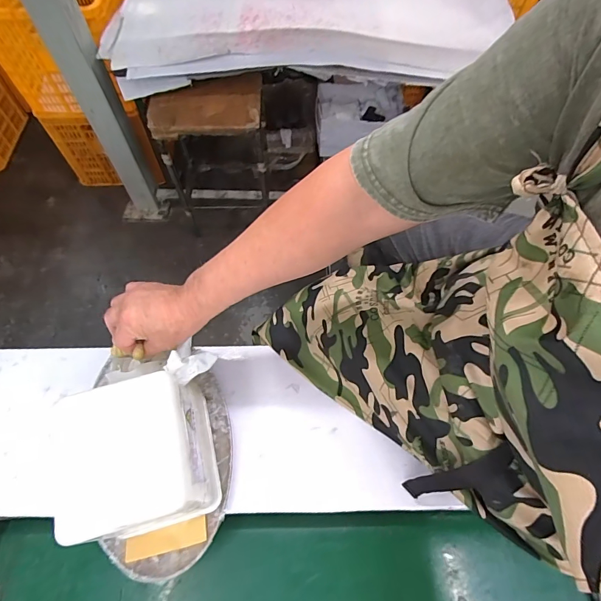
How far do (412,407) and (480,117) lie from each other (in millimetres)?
338

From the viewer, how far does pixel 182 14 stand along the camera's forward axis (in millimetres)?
1178

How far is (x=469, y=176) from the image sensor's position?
0.284 meters

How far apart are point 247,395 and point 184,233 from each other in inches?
48.54

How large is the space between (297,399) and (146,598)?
1.105ft

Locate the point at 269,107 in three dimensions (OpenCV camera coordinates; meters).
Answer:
(-0.131, -0.822, 1.655)

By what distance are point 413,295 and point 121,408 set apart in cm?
46.2

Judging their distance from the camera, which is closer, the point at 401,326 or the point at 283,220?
the point at 283,220

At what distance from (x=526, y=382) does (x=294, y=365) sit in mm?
414

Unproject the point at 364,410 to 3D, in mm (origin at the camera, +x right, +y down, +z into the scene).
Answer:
(98, 169, 593)

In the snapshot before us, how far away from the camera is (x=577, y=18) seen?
0.204 meters

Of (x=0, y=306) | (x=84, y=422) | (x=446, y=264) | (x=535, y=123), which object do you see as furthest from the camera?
(x=0, y=306)

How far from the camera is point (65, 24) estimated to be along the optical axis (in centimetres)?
107.7

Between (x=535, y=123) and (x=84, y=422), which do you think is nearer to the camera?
(x=535, y=123)

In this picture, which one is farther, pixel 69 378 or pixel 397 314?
pixel 69 378

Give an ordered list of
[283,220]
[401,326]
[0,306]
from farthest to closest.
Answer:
[0,306]
[401,326]
[283,220]

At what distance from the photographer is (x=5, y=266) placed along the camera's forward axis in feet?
5.303

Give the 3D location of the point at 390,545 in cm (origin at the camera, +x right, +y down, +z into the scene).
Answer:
(13.0, 35.5, 56.1)

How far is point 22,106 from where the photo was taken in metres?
1.909

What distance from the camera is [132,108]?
1.403 m

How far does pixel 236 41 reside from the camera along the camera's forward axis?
42.81 inches

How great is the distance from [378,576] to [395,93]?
139.1cm

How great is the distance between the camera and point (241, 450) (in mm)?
573
